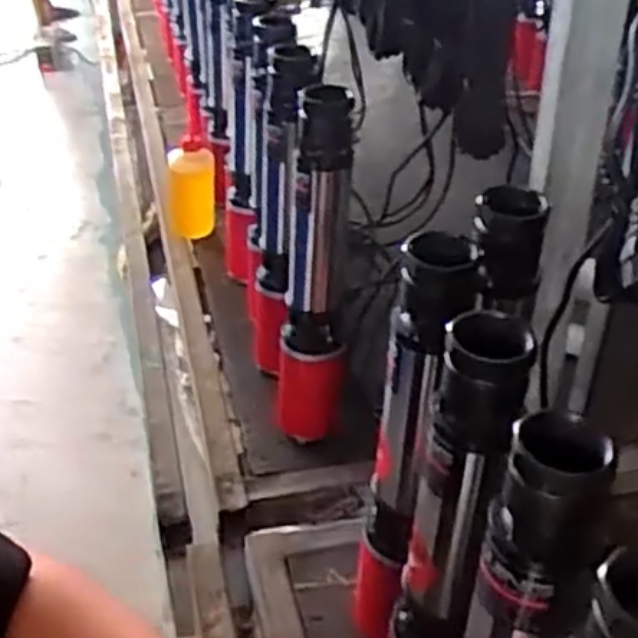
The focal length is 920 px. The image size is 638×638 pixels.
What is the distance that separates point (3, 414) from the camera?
7.632 feet

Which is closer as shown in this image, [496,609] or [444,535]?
[496,609]

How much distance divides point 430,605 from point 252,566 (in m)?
0.333

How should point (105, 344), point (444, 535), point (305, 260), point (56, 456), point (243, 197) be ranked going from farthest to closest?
point (105, 344), point (56, 456), point (243, 197), point (305, 260), point (444, 535)

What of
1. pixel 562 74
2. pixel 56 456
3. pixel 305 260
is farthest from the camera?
pixel 56 456

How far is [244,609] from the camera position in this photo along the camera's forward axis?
1.031m

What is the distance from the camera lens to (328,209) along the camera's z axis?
0.963 m

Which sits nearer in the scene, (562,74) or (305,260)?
(562,74)

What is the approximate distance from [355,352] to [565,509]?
672 millimetres

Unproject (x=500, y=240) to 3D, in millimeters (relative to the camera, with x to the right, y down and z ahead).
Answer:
(142, -62, 726)

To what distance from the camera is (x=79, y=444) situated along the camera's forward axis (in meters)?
2.237

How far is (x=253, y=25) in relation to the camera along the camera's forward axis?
3.718 ft

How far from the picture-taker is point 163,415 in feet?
3.916

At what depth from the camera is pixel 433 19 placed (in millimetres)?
1173

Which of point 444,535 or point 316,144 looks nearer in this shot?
point 444,535

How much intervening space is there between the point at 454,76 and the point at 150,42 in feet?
4.666

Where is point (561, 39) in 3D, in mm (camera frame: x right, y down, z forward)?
(230, -266, 877)

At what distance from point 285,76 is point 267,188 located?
6.24 inches

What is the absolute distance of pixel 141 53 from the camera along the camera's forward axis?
235.3cm

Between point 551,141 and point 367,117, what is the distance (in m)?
0.938

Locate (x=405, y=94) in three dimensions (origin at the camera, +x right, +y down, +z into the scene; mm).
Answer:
(188, -486, 1975)

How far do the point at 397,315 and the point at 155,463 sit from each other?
0.517 m

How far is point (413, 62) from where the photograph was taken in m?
1.293
